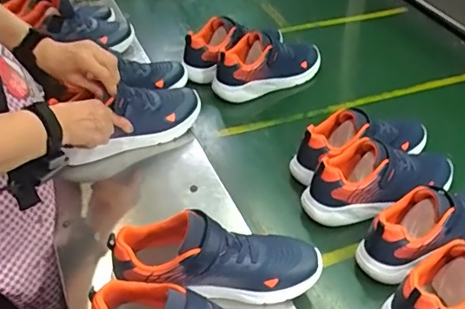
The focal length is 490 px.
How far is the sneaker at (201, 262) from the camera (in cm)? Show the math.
Edge pixels: (110, 234), (319, 277)
True size parallel to the image plane ≈ 27.1 cm
Apparent size = √((319 − 110)² + (277 − 234)²) = 213 px
Distance = focal length × true size / apparent size = 490 × 27.1 / 213 = 62.3 cm
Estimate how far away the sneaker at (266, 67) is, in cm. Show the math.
Edge pixels: (211, 83), (319, 49)
True size parallel to the image plane ≈ 23.7 cm
Apparent size = √((319 − 211)² + (83 − 49)²) = 113 px
Distance = focal length × true size / apparent size = 490 × 23.7 / 113 = 102.8 cm
